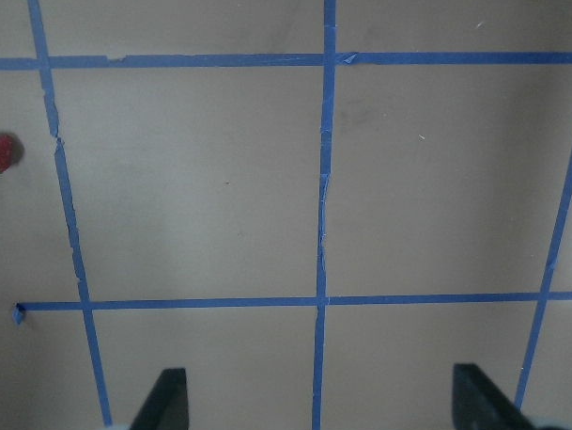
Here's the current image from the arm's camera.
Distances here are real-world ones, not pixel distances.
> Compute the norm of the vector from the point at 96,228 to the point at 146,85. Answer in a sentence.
Between the point at 96,228 and the point at 146,85, the distance is 14.6 cm.
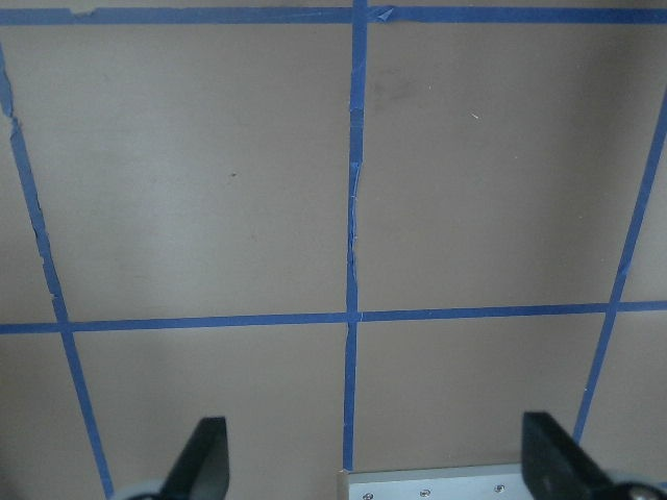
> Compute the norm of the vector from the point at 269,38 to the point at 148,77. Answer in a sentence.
Between the point at 269,38 and the point at 148,77, the distance is 8.7 cm.
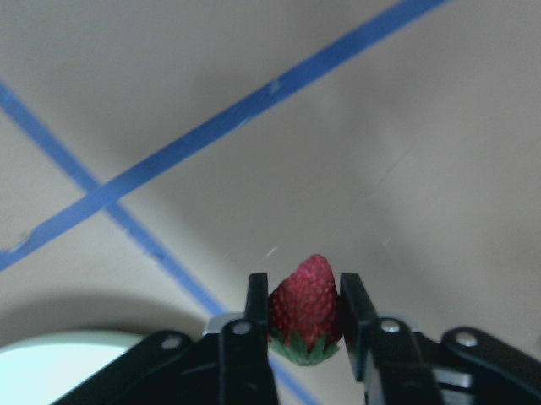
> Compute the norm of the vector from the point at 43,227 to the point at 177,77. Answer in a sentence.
Between the point at 43,227 and the point at 177,77, the distance is 10.2 cm.
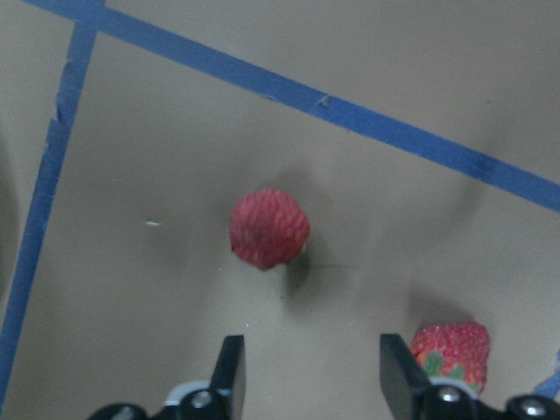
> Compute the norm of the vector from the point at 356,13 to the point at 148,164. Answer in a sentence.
Between the point at 356,13 and the point at 148,164, the distance is 10.2 cm.
